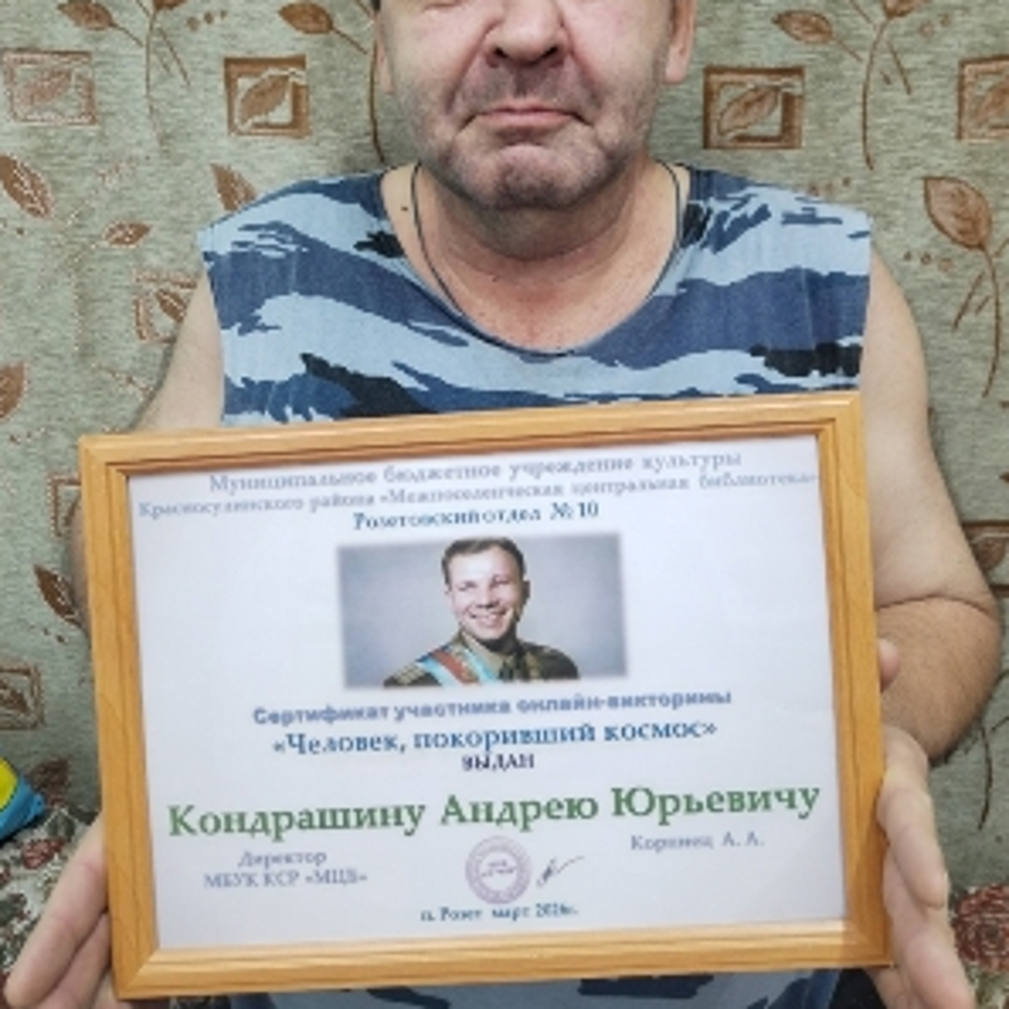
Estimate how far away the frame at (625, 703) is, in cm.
48.0
